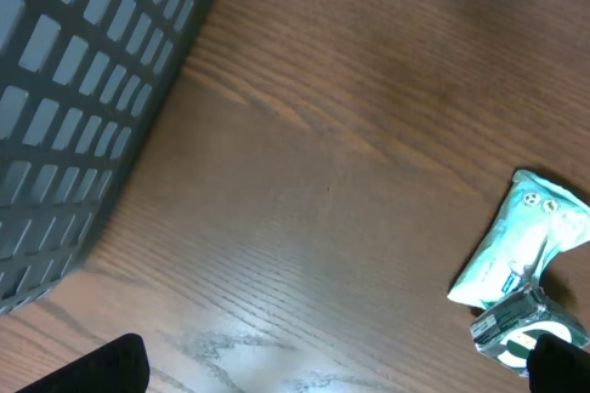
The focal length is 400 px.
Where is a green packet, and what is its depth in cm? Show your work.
Pixel: (527, 315)
Opposite edges: (494, 358), (563, 308)
Size in pixels = sqrt((563 - 494)^2 + (358 - 308)^2) = 85 px
True size ≈ 6.5 cm
Distance from the camera = focal length * true size / size in pixels = 400 * 6.5 / 85 = 30.6 cm
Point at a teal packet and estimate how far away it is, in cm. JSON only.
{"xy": [545, 223], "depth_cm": 31.0}
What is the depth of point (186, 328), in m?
0.346
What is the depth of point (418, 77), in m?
0.337
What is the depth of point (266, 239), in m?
0.342
